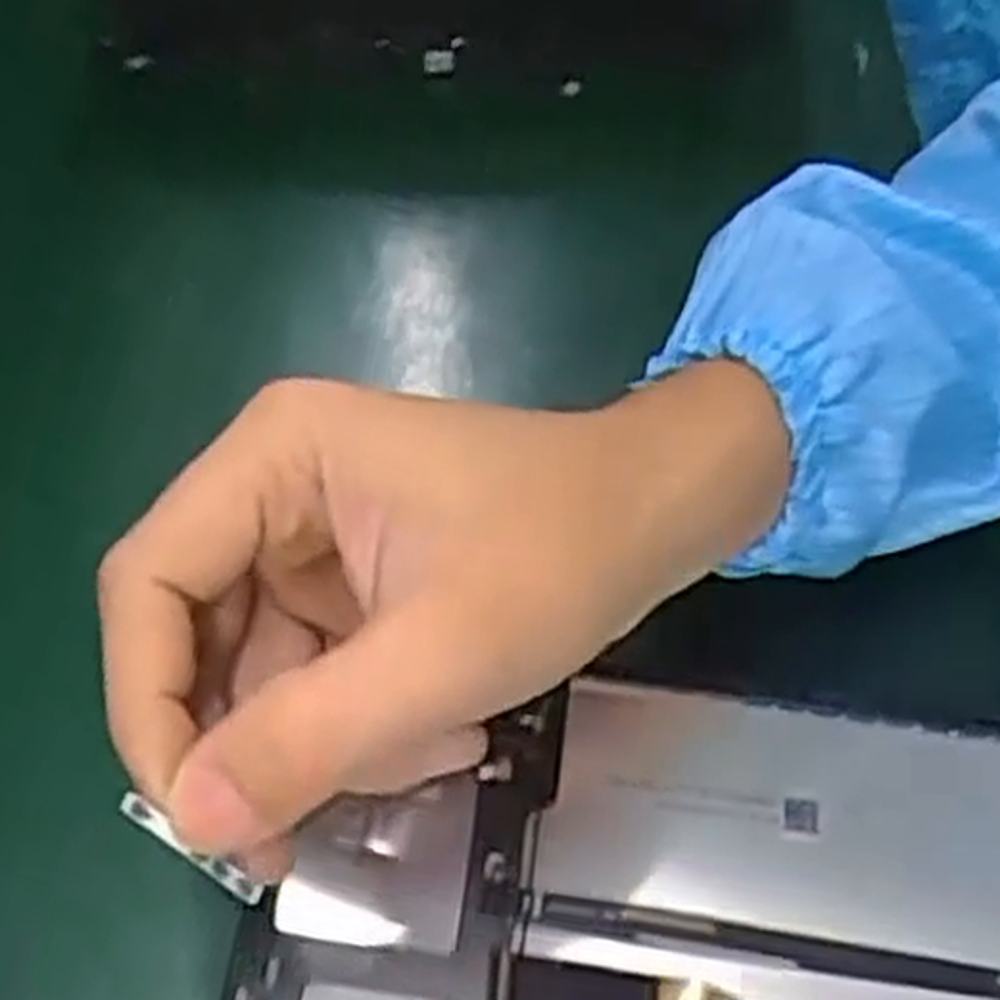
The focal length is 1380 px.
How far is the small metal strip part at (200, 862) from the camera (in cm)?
25.0
